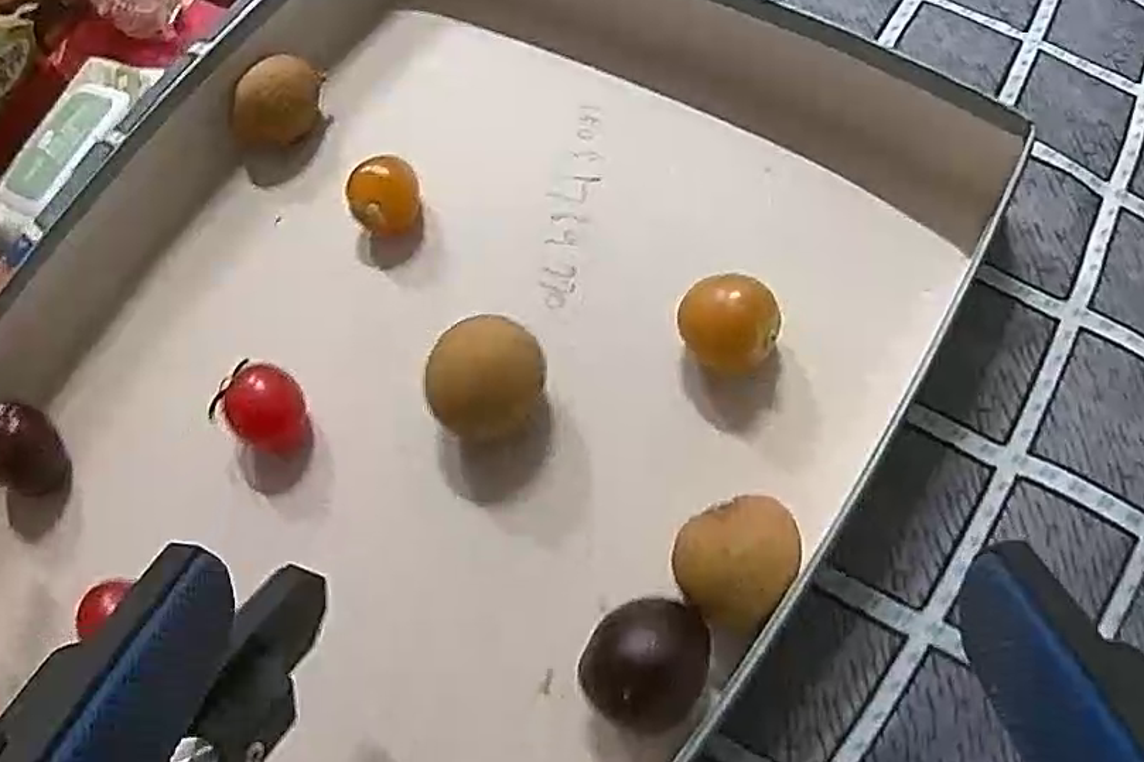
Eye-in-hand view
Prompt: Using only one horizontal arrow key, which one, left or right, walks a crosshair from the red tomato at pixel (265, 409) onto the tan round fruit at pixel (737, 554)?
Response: right

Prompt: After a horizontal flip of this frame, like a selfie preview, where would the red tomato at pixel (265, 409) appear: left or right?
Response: right

